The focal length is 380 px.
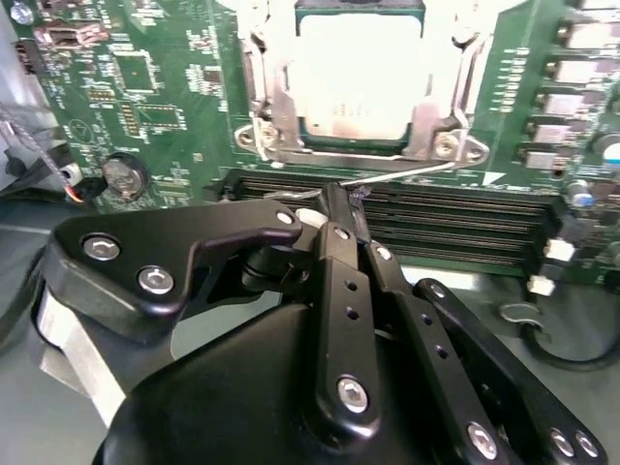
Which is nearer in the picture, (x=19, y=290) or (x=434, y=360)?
(x=434, y=360)

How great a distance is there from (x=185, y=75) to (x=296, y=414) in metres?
0.138

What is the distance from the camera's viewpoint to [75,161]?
0.213 meters

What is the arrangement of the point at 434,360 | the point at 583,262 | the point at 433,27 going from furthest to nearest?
the point at 583,262 → the point at 433,27 → the point at 434,360

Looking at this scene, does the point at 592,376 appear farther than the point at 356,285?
Yes

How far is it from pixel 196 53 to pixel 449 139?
0.102 meters

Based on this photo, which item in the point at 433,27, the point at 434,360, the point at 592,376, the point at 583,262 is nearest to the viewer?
the point at 434,360

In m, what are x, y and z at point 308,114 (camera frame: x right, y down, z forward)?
(0.000, -0.044, 0.146)

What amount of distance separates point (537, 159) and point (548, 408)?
8.8 centimetres

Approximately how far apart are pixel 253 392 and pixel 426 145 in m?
0.113

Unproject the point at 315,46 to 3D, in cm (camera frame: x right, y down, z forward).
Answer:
(0.2, -6.2, 13.0)

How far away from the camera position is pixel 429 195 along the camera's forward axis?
16.2 centimetres

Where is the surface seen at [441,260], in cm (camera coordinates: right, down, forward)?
(6.3, 1.4, 18.3)

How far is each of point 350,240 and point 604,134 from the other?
0.328ft

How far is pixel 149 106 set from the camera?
16.6cm

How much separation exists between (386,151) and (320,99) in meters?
0.033

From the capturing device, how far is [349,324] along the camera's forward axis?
80mm

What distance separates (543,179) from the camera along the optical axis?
0.149 metres

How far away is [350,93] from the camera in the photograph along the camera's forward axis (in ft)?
0.449

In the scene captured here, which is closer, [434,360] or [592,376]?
[434,360]

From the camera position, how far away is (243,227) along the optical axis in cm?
10.2

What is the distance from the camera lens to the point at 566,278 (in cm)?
17.7

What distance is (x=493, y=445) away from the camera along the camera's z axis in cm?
6.5
